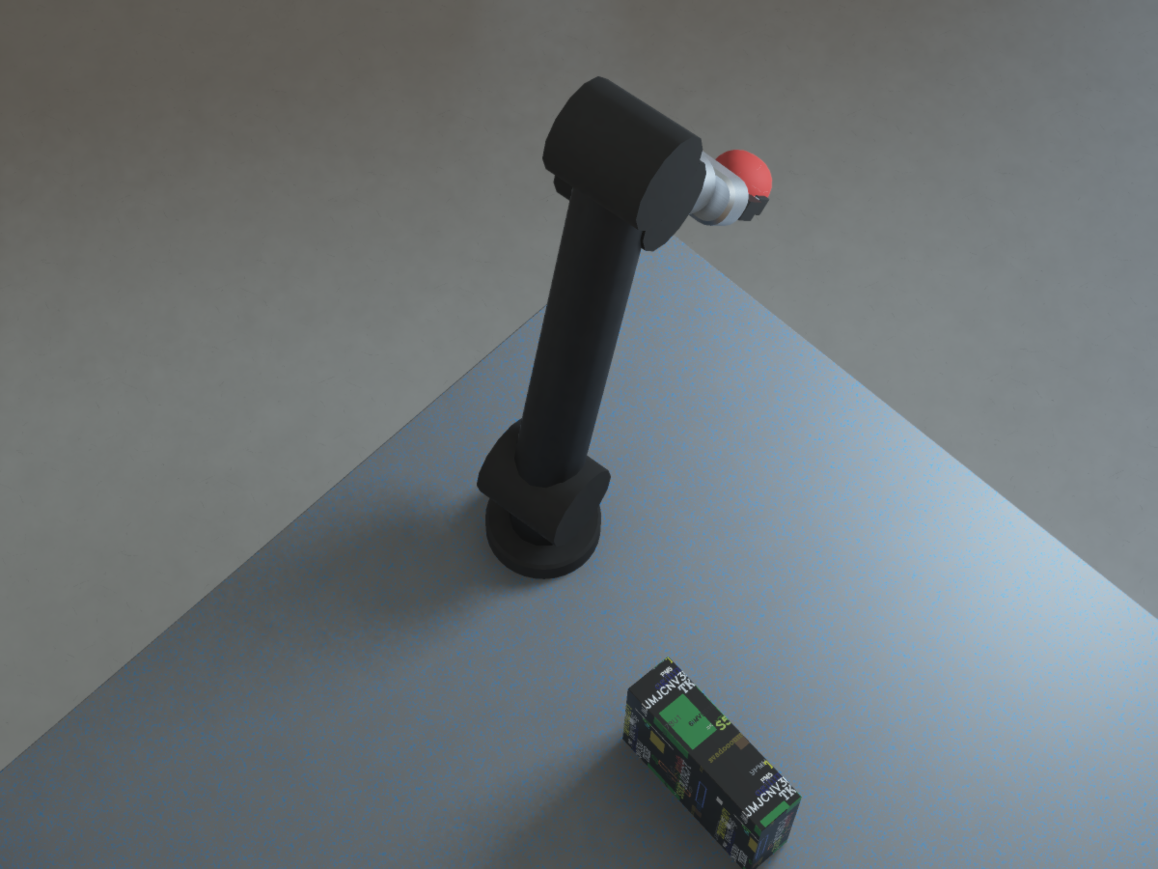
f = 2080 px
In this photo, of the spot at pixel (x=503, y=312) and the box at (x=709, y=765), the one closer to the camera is the box at (x=709, y=765).
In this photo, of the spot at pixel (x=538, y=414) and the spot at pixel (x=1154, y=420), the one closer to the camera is the spot at pixel (x=538, y=414).
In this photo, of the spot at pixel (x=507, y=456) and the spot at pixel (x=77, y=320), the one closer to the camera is the spot at pixel (x=507, y=456).
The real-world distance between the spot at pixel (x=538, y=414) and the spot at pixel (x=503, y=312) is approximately 1.5 m.
